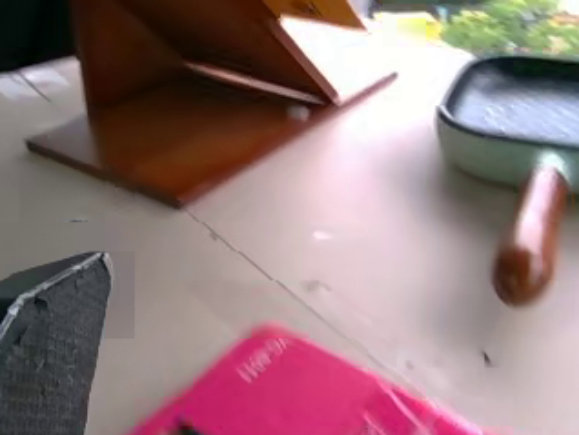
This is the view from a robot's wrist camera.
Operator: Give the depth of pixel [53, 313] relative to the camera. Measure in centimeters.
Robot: Somewhere near 8.3 cm.
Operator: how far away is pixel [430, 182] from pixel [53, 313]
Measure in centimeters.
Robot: That's roughly 39.8 cm.
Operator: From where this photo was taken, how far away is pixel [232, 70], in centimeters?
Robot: Looks like 58.6 cm.
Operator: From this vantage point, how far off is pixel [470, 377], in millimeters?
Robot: The depth is 305 mm.
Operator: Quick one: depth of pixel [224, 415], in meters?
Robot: 0.268 m or so.
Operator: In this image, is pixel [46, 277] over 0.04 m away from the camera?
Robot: Yes
